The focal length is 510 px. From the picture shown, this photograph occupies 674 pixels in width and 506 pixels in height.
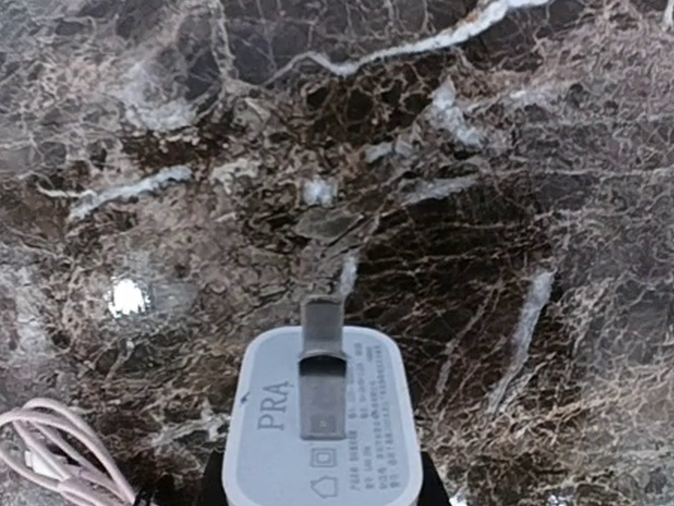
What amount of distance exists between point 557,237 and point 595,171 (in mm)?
22

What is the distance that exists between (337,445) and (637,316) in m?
0.103

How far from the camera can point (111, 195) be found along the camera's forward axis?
0.496 ft

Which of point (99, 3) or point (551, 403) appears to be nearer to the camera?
point (551, 403)

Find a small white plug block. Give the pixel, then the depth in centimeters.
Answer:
[318, 442], 6.9 centimeters

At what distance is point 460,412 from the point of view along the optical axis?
5.34 inches

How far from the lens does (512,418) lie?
13.3 centimetres

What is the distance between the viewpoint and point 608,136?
0.127 m

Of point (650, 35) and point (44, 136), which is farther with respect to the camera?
point (44, 136)

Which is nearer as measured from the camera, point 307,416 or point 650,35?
point 307,416

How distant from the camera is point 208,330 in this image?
147mm

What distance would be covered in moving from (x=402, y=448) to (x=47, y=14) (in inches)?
7.34

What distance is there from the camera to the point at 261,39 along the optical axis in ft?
0.468

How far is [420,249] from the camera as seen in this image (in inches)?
5.38

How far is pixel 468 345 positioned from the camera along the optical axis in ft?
0.443

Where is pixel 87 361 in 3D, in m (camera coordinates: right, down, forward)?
(-0.082, 0.037, 0.154)

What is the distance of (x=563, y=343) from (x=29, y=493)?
197 mm

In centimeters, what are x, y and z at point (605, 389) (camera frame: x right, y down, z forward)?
(7.6, 4.0, 12.9)
